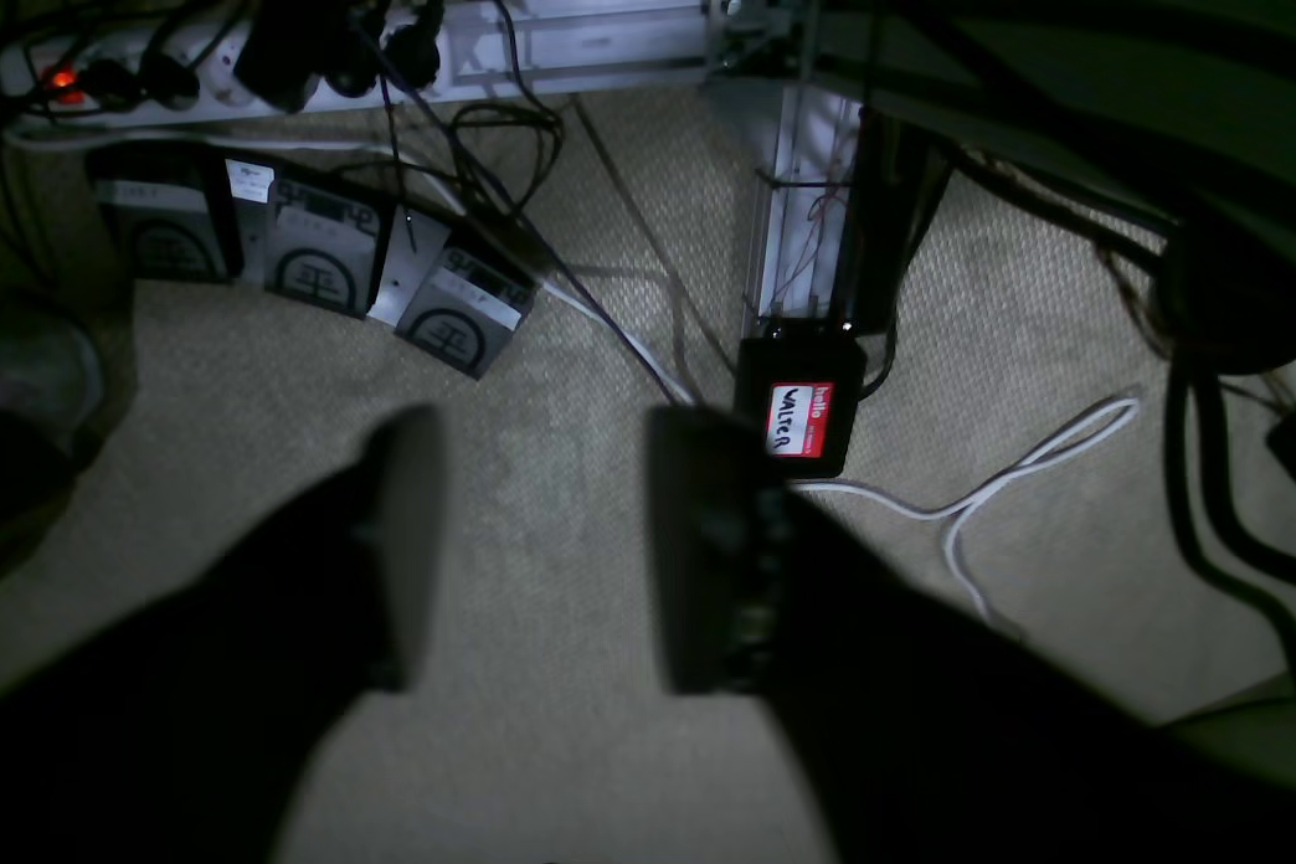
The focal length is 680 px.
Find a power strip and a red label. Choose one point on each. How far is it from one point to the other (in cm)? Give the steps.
Power strip: pixel (222, 77), depth ≈ 43.4 cm
Red label: pixel (797, 416), depth ≈ 56.4 cm
Offset in the image plane ≈ 46.8 cm
Depth offset = 56.4 - 43.4 = 13.0 cm
Distance = √(offset in the image plane² + depth offset²) = √(46.8² + 13.0²) = 48.6 cm
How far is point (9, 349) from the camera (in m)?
0.61
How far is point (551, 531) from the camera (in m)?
0.74
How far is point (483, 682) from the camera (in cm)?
88.6
